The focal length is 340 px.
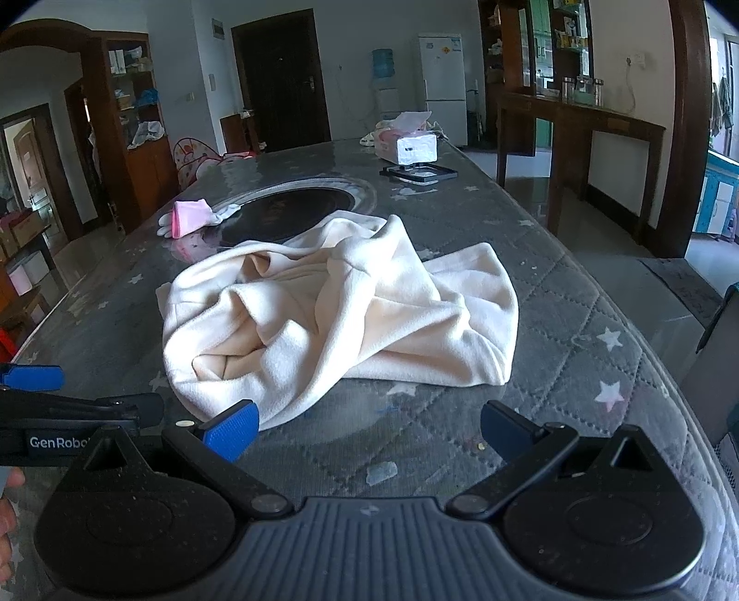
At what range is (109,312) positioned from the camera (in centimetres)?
31.8

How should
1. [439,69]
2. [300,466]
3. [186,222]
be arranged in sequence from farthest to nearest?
[439,69]
[186,222]
[300,466]

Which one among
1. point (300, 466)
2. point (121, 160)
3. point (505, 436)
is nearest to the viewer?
point (505, 436)

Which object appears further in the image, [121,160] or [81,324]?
[121,160]

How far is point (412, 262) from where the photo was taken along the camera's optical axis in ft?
0.725

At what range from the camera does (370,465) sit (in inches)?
6.47

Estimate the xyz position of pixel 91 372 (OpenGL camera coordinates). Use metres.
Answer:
(-0.256, -0.049, -0.238)

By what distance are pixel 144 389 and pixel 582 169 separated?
112.63 inches

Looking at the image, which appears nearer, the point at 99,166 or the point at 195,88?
the point at 99,166

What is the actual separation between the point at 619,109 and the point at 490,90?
240.8 centimetres

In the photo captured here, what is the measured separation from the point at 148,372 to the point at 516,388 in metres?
0.270

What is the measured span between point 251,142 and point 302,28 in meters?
1.676

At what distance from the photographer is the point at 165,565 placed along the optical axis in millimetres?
35

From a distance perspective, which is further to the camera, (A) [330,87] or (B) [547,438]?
(A) [330,87]

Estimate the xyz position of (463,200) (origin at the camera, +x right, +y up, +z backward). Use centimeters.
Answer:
(12.8, 16.2, -43.5)

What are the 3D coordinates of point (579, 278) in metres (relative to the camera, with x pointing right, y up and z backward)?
(0.194, 0.039, -0.272)

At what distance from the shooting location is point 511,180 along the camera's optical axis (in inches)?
102.69

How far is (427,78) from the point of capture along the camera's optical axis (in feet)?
10.188

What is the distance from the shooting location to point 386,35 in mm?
3084

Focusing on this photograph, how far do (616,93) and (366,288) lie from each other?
248.3 centimetres

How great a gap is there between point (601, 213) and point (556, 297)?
2445 millimetres

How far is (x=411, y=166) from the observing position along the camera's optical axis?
0.580 m

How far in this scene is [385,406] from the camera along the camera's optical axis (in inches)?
7.61
